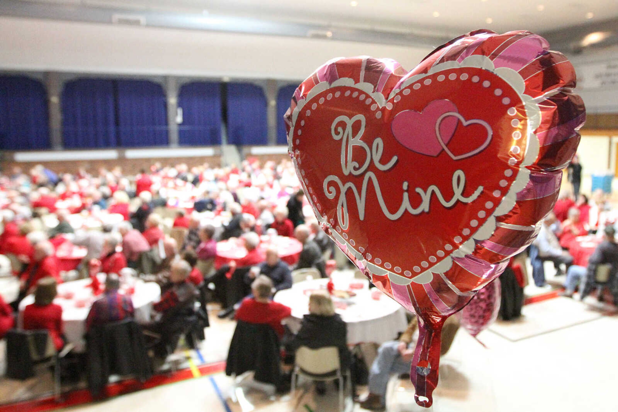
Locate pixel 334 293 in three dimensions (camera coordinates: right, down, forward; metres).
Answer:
(0.25, 0.84, 4.41)

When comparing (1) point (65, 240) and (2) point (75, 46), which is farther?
(2) point (75, 46)

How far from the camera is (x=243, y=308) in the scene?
390cm

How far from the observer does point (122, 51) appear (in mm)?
11820

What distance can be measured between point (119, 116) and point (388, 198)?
56.7ft

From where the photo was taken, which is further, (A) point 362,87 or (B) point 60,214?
(B) point 60,214

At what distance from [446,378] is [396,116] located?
11.2 feet

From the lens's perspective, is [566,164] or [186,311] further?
[186,311]

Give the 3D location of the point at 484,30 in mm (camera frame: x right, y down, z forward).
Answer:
(489, -488, 1284)

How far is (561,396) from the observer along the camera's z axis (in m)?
3.94

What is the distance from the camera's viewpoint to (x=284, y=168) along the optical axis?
13.8m

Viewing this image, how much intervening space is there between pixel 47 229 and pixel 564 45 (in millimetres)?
14414

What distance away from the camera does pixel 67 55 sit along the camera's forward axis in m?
11.8

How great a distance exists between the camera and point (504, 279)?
5.38 meters

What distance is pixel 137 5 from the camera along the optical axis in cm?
1006

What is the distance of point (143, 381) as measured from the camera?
409 cm

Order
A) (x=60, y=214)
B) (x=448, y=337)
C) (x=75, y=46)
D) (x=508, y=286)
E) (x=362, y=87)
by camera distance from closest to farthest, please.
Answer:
(x=362, y=87) < (x=448, y=337) < (x=508, y=286) < (x=60, y=214) < (x=75, y=46)

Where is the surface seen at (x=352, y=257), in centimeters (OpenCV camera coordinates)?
(15, 18, 162)

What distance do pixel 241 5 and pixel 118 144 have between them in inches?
347

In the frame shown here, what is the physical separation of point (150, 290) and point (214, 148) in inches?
544

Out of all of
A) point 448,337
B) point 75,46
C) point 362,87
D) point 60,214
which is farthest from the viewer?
point 75,46

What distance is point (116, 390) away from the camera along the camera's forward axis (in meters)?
4.10

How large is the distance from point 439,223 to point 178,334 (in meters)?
3.61
